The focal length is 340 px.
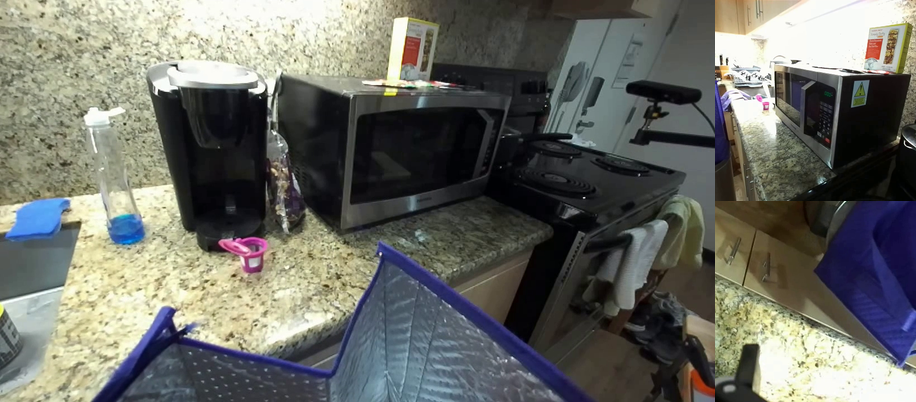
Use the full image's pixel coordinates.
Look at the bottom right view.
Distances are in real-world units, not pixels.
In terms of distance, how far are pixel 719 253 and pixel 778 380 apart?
35.3 cm

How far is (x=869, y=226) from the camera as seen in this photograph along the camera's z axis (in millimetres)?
689

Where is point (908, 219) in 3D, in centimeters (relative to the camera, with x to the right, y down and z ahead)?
(15.1, -13.3, 57.5)

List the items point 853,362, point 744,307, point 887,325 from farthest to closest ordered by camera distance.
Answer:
point 853,362, point 744,307, point 887,325

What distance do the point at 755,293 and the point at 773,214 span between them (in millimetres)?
839

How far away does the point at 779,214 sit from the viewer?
1397 mm

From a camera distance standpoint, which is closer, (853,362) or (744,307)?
(744,307)

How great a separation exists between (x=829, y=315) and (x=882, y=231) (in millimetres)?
288

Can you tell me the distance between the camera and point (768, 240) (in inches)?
49.56

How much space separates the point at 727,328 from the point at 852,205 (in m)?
0.389

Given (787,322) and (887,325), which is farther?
(787,322)

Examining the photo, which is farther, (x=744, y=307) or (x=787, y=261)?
(x=787, y=261)

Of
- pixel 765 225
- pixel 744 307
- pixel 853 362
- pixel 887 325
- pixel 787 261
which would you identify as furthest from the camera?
pixel 765 225

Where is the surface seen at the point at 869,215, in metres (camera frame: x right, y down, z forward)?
(0.107, -0.173, 0.705)

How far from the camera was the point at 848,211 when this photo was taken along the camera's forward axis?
0.775 metres

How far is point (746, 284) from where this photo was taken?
749 mm

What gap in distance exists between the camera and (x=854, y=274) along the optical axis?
65.9cm

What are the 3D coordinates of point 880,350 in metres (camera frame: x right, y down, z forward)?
(0.135, 0.104, 0.711)

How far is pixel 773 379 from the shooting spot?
693 millimetres

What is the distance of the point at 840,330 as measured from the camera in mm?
752

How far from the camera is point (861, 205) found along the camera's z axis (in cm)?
74.4

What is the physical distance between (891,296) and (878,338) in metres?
0.073

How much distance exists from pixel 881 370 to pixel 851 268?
22.5 cm
